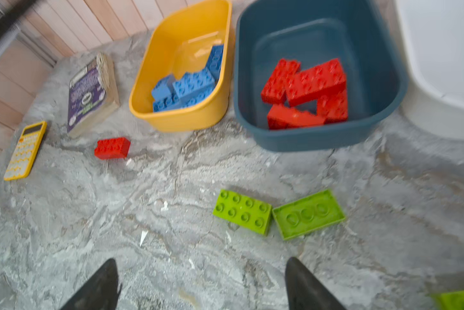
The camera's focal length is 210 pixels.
**What is the remaining forward travel for the fingers to reach the yellow tub at (x=197, y=28)?
1. 7.1 cm
2. 13.0 cm
3. 43.8 cm
4. 23.8 cm**
3

**How far up or down in the gripper frame must the TCP shift to be aligned with the yellow tub at (x=197, y=28)?
1. up: 9.3 cm
2. down: 9.3 cm**
1

**Relative to the TCP, is the lime green lego at (x=242, y=210) off to the right?
1. No
2. Yes**
2

**Where is the yellow tub at (x=197, y=28) left-right relative to the gripper fingers, and how far?**
Left: 0.1 cm.

**Is the lime green lego at (x=242, y=210) beyond where the jaws end up after a 6 cm advance along their pointing direction?
1. Yes
2. No**
1

